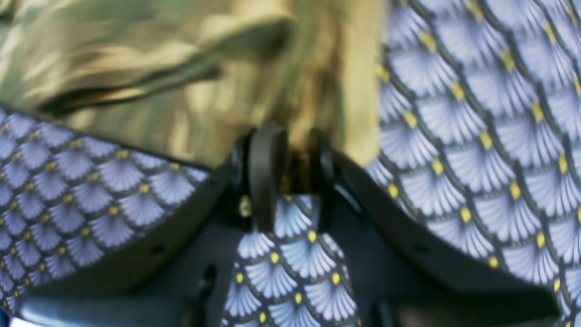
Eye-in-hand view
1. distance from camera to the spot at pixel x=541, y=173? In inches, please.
Maybe 5.0 in.
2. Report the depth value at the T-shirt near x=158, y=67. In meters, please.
The camera is 0.156 m from the T-shirt near x=158, y=67.
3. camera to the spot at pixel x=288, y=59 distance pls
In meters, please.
About 0.130 m.
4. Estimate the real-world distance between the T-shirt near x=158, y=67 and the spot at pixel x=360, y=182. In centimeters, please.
14.5 cm or so.
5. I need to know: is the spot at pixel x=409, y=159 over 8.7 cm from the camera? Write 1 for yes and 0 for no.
1
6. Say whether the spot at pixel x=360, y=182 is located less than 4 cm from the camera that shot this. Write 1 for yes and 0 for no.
0
